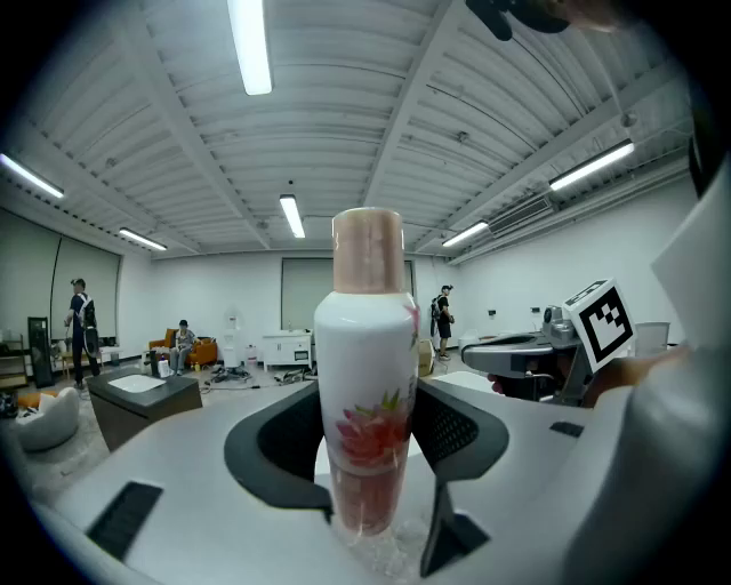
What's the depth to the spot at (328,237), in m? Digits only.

3.77

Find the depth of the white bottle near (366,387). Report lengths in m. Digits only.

0.06

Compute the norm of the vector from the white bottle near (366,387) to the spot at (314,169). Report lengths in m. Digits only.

2.39

